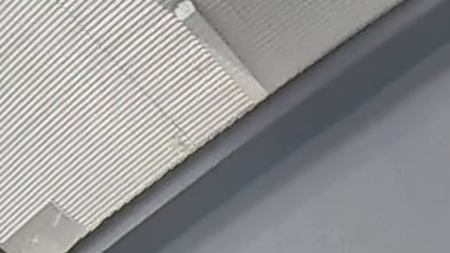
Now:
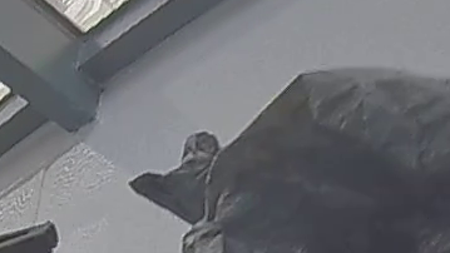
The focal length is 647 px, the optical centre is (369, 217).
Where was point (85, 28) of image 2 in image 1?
out of view
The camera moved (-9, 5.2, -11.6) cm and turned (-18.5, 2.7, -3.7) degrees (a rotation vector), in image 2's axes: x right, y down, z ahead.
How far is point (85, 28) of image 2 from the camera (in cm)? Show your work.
Same point in image 1: out of view, so can't triangulate
Depth ≈ 99.4 cm
